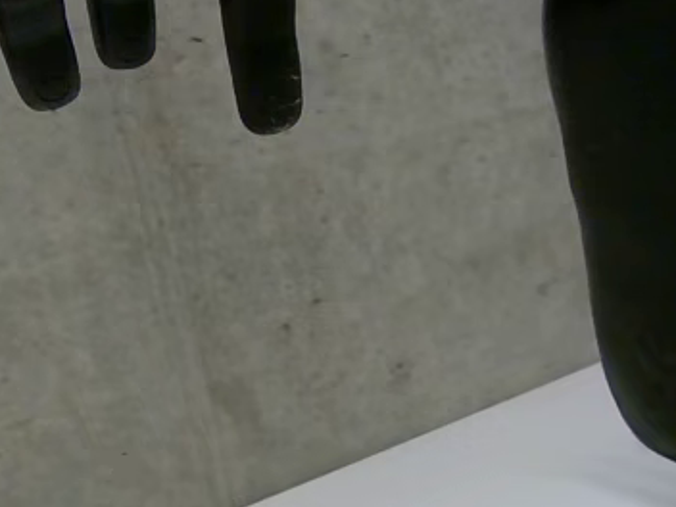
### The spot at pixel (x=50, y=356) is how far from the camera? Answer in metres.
roughly 0.610 m

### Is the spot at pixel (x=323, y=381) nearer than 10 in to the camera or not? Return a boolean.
false

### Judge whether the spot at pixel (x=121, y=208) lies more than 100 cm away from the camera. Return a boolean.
false

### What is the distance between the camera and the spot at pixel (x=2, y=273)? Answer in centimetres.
roughly 59.2 cm

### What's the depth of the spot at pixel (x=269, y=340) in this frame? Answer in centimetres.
roughly 70.8 cm

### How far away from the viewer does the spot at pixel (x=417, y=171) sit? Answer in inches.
roughly 30.9 in

